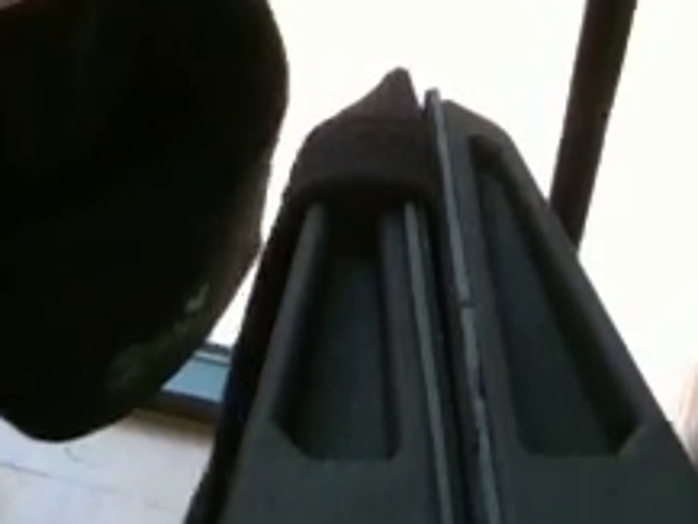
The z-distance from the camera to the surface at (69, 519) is 1.4 metres.
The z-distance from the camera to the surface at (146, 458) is 1.5 metres.
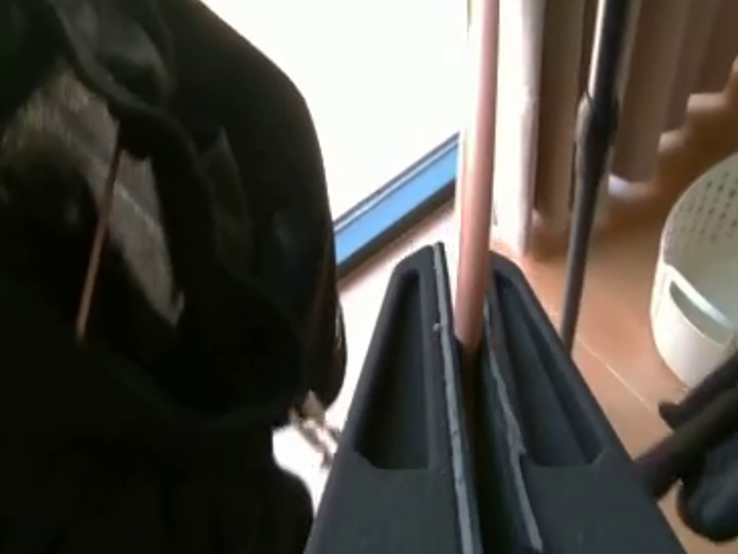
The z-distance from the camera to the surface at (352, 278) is 1.5 metres.
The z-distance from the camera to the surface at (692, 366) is 1.1 metres.
